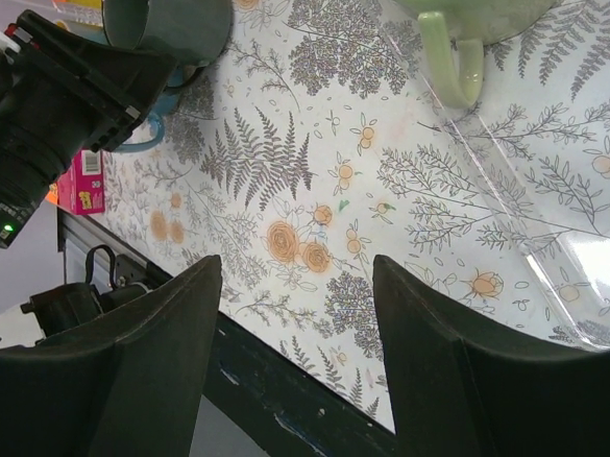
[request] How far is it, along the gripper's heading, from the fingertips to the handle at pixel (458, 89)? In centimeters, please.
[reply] About 11.4 centimeters
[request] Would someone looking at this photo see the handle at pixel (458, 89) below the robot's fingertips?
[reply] No
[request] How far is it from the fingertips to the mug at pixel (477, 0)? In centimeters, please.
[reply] About 15.0 centimeters
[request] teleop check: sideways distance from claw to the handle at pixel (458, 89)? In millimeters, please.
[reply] 88 millimeters right
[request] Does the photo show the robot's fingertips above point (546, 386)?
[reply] Yes
